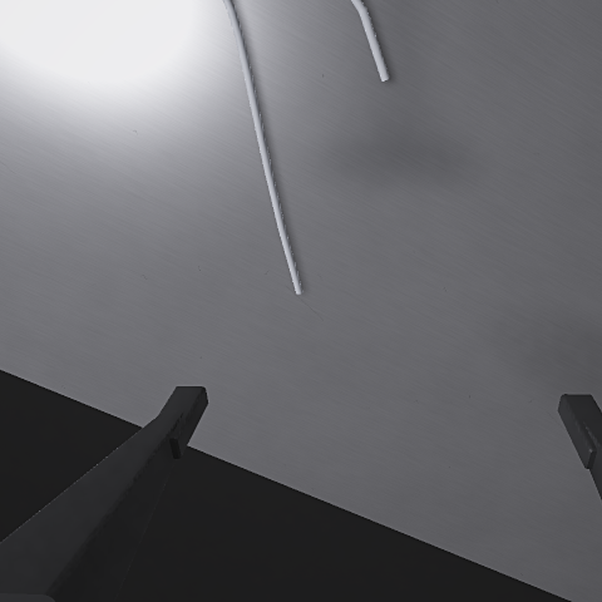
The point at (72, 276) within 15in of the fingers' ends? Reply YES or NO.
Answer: YES
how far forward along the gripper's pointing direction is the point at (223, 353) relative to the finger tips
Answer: 15cm
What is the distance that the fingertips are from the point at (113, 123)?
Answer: 22cm
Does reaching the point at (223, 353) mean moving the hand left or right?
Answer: Left
